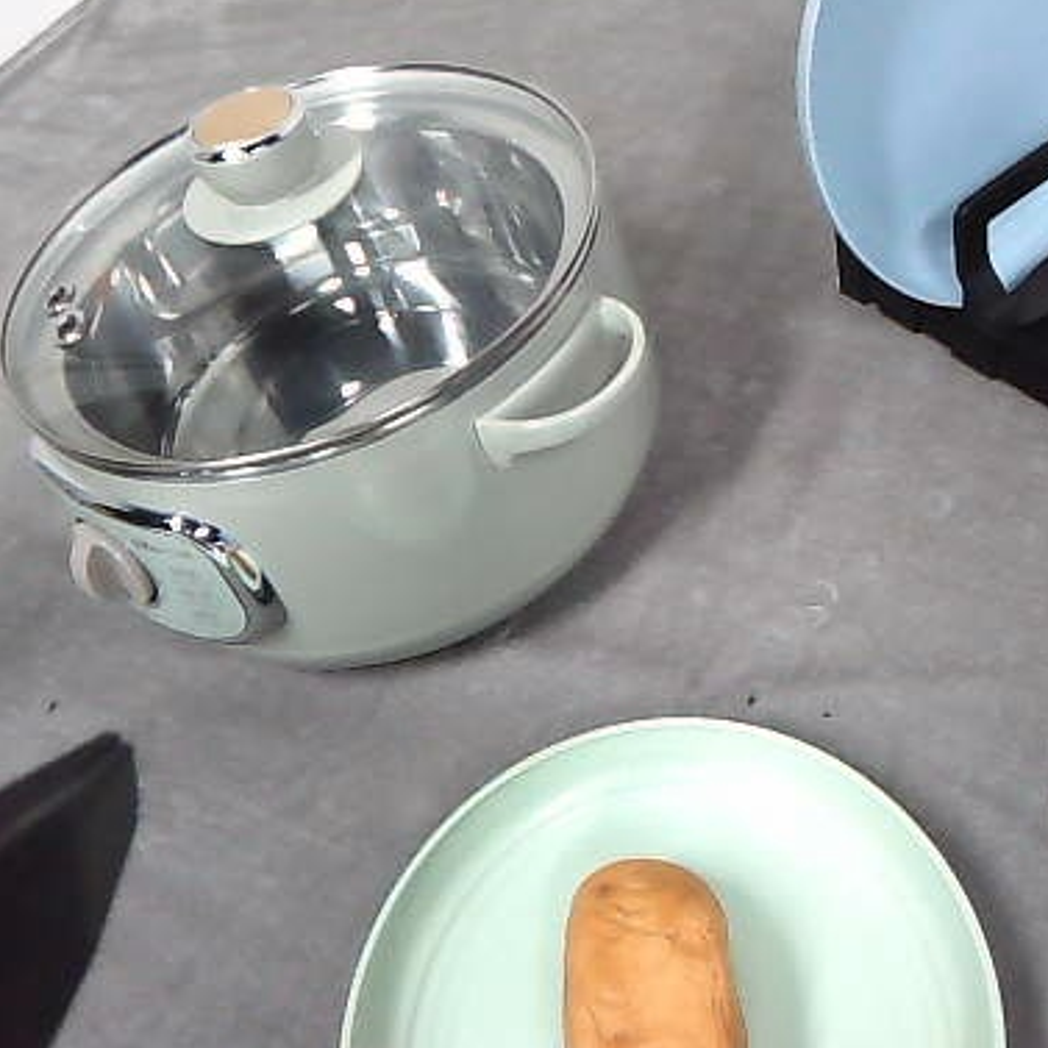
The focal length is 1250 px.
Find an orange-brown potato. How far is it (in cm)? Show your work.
Position in the image: (657, 1027)
Endpoints: (565, 999), (738, 999)
Apparent span = 738 − 565 = 173 px
Actual span ≈ 5.0 cm
Distance from the camera = focal length × actual span / apparent span = 1250 × 5.0 / 173 = 36.1 cm
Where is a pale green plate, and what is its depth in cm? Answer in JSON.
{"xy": [860, 946], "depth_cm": 39.8}
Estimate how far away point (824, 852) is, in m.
0.419
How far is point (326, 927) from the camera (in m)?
0.450
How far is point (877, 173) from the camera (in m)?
0.534
